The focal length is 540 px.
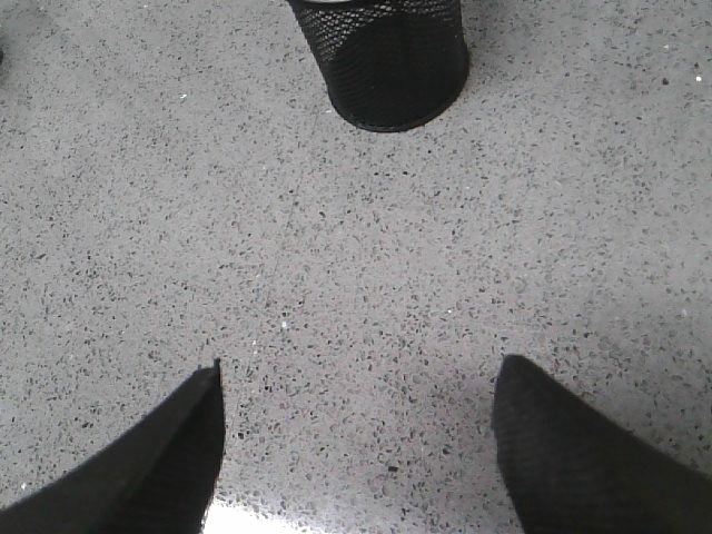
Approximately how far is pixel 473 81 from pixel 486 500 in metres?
0.210

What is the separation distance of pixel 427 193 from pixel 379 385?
0.101 meters

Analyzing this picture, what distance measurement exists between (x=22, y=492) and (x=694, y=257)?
0.337 meters

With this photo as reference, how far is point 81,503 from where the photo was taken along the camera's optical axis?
0.069 m

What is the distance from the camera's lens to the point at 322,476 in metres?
0.242

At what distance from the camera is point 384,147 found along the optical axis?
0.982 feet

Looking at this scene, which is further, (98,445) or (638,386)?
(98,445)

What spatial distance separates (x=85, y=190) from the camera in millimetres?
341

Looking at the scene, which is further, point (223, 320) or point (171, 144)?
point (171, 144)

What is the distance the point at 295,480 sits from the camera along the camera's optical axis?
0.245m

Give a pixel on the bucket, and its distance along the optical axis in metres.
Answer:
(384,61), 0.260 metres

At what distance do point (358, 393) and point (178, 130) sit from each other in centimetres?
20.1

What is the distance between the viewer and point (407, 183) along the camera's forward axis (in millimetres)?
287

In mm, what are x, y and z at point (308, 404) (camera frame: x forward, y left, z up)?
(256, 24, -70)

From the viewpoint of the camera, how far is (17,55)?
40.9cm

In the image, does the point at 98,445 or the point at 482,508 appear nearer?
the point at 482,508

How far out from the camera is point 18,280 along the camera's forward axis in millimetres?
326

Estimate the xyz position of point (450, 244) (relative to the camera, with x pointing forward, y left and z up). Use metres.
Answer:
(0.268, -0.044, 0.006)
